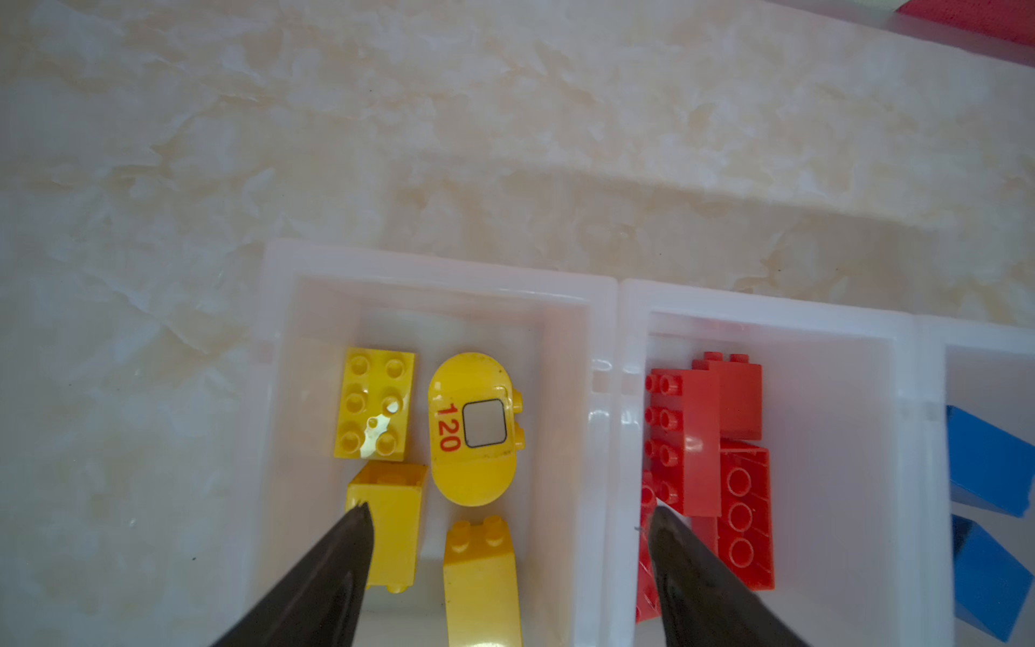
I need to know whether the studded yellow brick at <375, 403> is narrow enough for fingers that open to 80 millimetres. Is it? yes
Image-space vertical direction of the oblong yellow brick at <481, 578> relative to the studded yellow brick at <375, 403>: up or down? down
